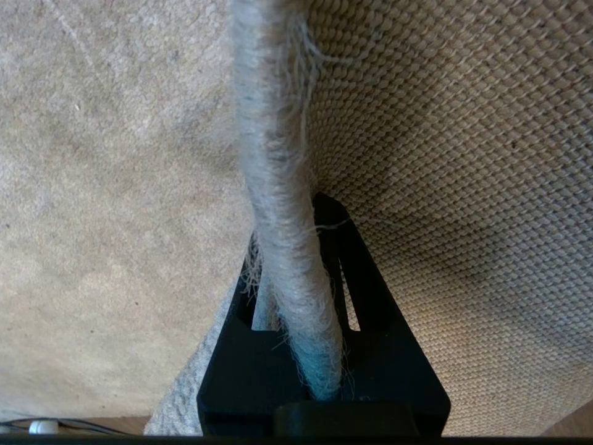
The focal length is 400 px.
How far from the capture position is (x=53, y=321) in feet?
1.468

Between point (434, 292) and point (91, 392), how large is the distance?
0.567m

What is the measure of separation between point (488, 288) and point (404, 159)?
108 millimetres

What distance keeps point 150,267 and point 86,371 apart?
305 mm

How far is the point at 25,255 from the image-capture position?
0.363m

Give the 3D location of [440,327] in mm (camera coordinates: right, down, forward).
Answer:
(93, 68, 267)

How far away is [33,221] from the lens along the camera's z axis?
0.324 metres

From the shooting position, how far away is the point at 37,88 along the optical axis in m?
0.234

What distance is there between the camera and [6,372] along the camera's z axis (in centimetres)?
61.1

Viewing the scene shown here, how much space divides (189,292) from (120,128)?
0.163m

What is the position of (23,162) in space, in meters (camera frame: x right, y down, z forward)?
(-0.197, -0.044, 0.280)

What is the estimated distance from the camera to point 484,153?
189 millimetres

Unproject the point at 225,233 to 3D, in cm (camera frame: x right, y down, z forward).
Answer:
(-5.1, 0.9, 29.3)

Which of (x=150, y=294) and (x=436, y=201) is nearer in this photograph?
(x=436, y=201)

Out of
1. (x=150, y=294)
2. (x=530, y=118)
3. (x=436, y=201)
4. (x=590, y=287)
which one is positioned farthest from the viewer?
(x=150, y=294)

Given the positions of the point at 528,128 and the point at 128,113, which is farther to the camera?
the point at 128,113

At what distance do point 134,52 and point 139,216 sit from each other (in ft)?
0.412

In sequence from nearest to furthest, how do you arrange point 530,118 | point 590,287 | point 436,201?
point 530,118 → point 436,201 → point 590,287

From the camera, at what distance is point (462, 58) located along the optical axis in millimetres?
155

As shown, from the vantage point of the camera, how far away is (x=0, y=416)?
0.810 m

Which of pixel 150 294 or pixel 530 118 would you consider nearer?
pixel 530 118

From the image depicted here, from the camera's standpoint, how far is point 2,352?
55.0 centimetres
